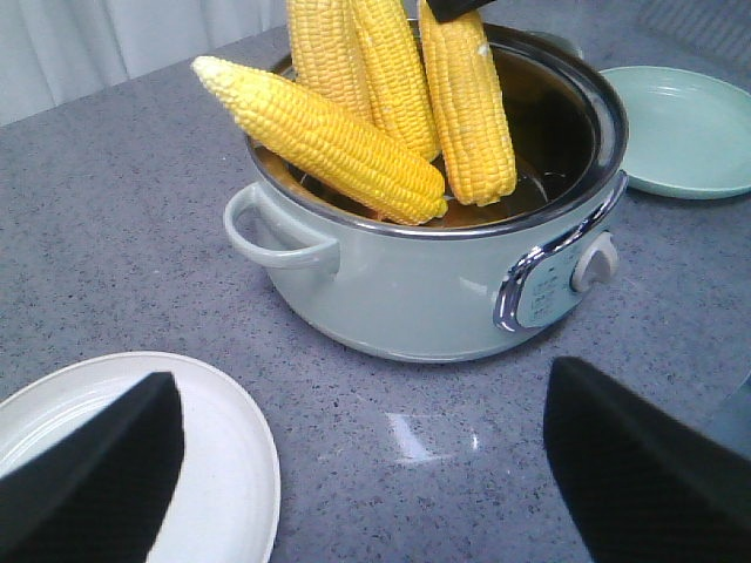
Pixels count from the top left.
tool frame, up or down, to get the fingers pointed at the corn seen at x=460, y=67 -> up
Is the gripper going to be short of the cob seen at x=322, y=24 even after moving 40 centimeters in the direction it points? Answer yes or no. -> no
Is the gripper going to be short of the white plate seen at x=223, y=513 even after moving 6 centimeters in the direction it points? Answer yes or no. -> yes
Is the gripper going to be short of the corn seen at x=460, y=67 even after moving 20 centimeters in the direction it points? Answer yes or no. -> yes
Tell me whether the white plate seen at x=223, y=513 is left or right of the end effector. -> left
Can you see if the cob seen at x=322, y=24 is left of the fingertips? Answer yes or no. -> yes
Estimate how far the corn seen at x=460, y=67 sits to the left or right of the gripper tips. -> right: 2.5 inches
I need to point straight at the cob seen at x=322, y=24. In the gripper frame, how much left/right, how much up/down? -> left: 0.8 inches, then up: 2.8 inches
